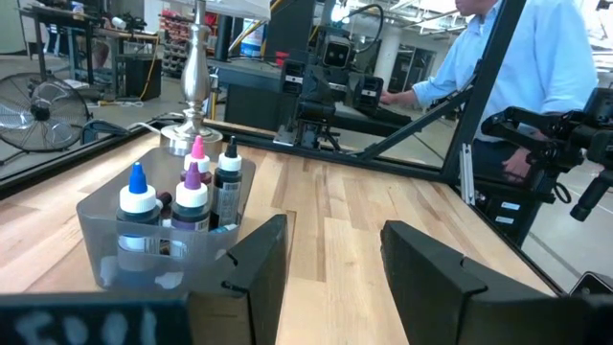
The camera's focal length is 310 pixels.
how far in front of the tool tip is the bottle near (228, 173), along the approach Answer: Roughly 21.8cm ahead of the tips.
Does the end effector need a leftward or rightward shift to align with the bottle near (228, 173)? Answer: Should be left.
